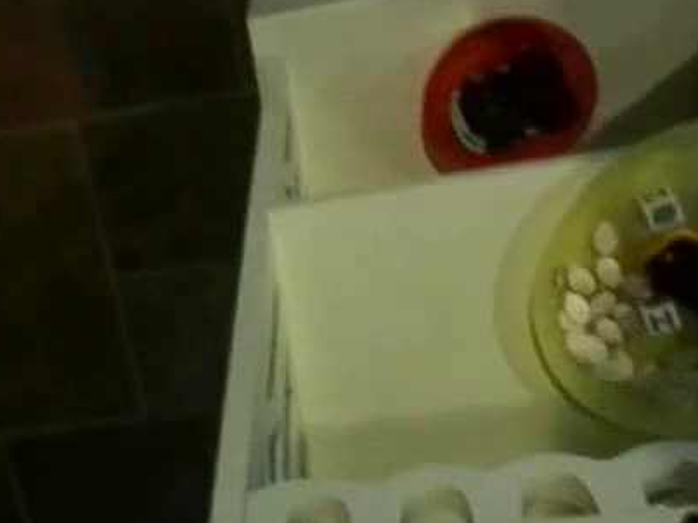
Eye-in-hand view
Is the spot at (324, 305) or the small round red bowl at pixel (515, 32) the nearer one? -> the spot at (324, 305)
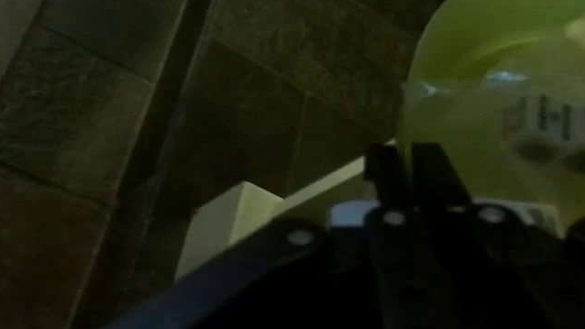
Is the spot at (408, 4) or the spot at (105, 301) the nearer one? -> the spot at (105, 301)
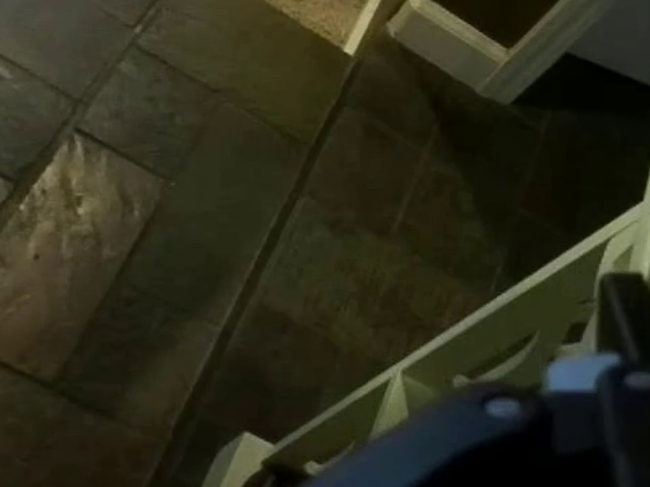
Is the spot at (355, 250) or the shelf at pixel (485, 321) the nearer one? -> the shelf at pixel (485, 321)
